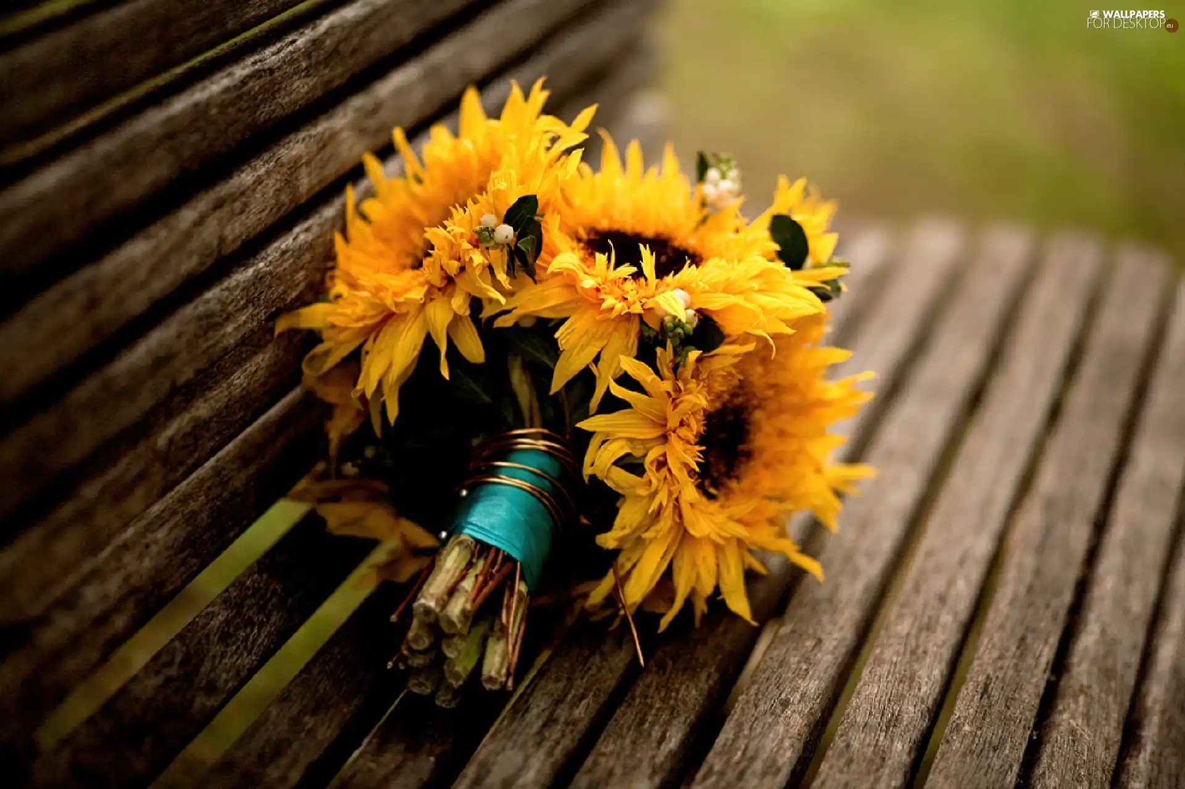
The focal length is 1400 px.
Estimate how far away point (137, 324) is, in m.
0.596
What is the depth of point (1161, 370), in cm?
91.3
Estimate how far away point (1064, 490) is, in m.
0.806
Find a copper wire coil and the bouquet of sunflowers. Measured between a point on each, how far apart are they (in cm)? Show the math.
Copper wire coil: pixel (533, 490), depth ~ 63.7 cm
Bouquet of sunflowers: pixel (571, 384), depth ~ 65.9 cm
Gap in the image plane ~ 5.1 cm
Depth gap = 65.9 - 63.7 = 2.2 cm
Total distance = sqrt(gap in the image plane**2 + depth gap**2) = sqrt(5.1**2 + 2.2**2) = 5.6 cm
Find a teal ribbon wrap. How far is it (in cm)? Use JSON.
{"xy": [515, 511], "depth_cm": 63.1}
